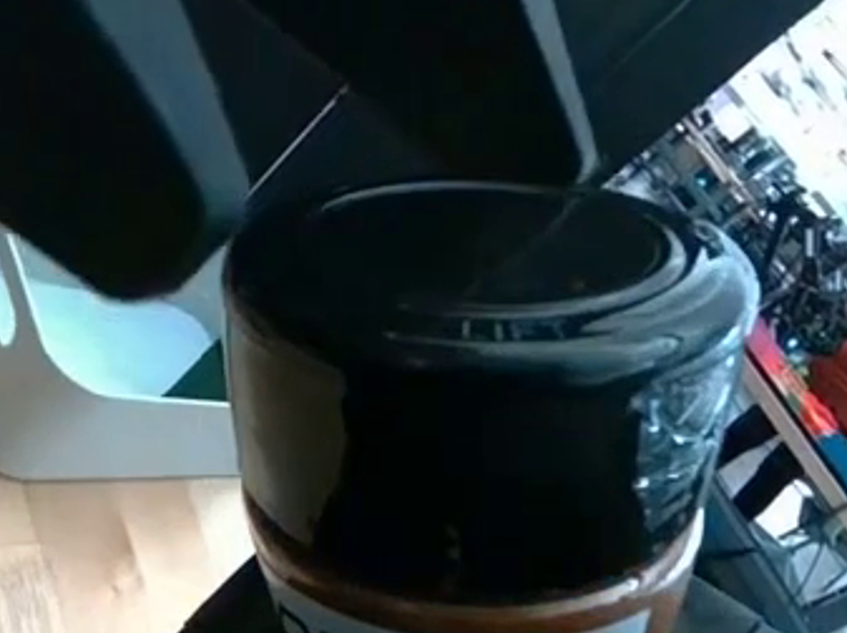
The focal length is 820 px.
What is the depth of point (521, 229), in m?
0.071
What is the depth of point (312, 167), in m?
1.635
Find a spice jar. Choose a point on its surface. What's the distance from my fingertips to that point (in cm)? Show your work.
Where the fingertips would meet: at (447, 547), depth ≈ 10.9 cm
Spice jar: at (476, 496), depth ≈ 5.8 cm
Ahead = object depth - fingertip depth = 5.8 - 10.9 = -5.1 cm
Right of the fingertips ≈ -0.3 cm
Down from the fingertips ≈ -1.2 cm
Straight-line distance = √(ahead² + right² + down²) = √((-5.1)² + (-0.3)² + (-1.2)²) = 5.2 cm
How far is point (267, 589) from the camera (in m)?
0.078
